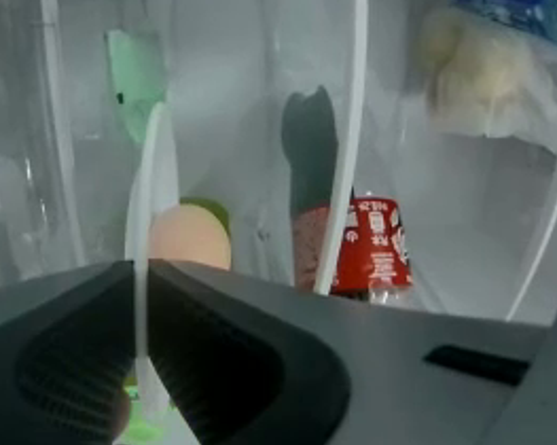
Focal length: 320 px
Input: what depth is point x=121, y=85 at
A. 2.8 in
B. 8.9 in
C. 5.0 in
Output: B
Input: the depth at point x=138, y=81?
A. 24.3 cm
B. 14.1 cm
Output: A
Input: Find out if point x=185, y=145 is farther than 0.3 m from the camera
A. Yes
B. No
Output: A
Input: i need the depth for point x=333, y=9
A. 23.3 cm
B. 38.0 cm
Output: B
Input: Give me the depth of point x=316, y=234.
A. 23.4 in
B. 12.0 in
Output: B
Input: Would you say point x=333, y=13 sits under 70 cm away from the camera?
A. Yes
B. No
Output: A
